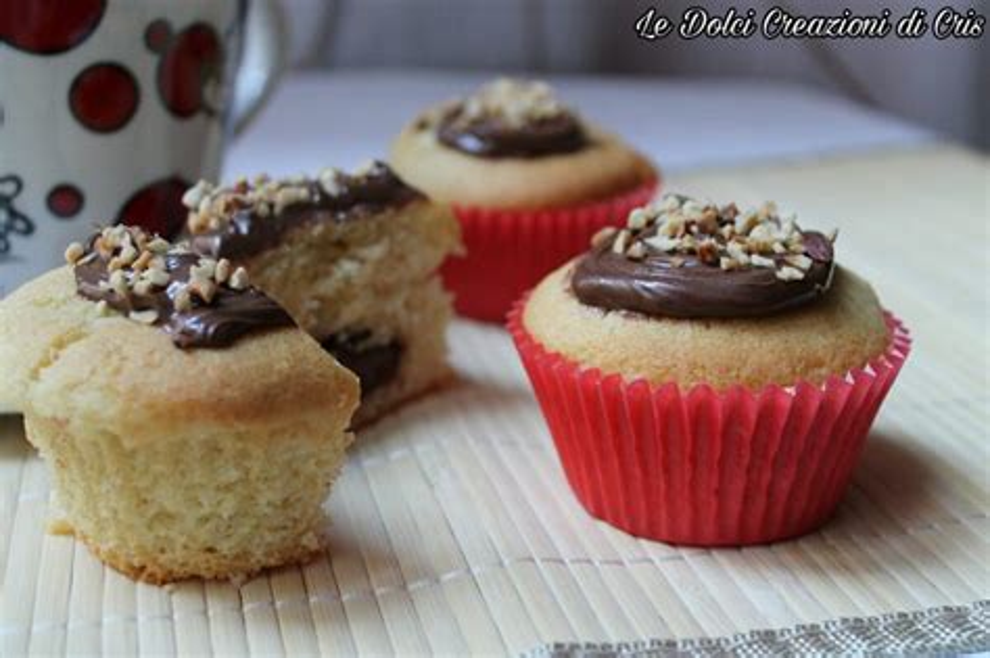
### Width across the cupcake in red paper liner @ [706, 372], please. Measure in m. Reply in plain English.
The width across the cupcake in red paper liner @ [706, 372] works out to 0.066 meters.

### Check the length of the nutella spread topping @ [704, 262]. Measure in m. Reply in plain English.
In real life, the nutella spread topping @ [704, 262] is about 0.046 meters long.

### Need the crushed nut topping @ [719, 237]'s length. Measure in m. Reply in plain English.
The length of the crushed nut topping @ [719, 237] is about 0.042 meters.

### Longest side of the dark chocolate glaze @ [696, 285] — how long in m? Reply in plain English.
Lengthwise, the dark chocolate glaze @ [696, 285] comes in at around 0.046 meters.

